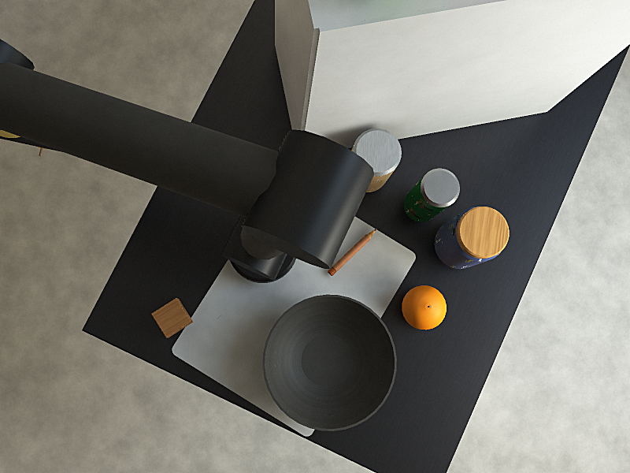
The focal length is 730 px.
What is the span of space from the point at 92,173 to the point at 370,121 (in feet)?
3.510

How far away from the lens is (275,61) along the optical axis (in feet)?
3.671

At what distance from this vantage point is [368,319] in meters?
1.034

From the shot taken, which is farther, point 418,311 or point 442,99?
point 418,311

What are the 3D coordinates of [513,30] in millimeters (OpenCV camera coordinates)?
(202, -209, 744)

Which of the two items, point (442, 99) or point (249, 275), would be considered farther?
point (249, 275)

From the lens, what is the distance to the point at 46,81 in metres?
0.622

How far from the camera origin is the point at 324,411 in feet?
3.374

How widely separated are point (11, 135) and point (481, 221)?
1.898 ft

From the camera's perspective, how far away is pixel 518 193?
43.80 inches

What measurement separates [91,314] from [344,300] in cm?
36.5

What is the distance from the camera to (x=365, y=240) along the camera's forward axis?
42.45 inches

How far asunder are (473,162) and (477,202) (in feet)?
0.208

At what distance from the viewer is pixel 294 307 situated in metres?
1.010

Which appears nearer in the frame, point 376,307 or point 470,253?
point 470,253

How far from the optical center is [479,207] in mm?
966

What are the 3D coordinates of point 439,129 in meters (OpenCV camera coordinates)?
(0.188, -0.161, 1.105)

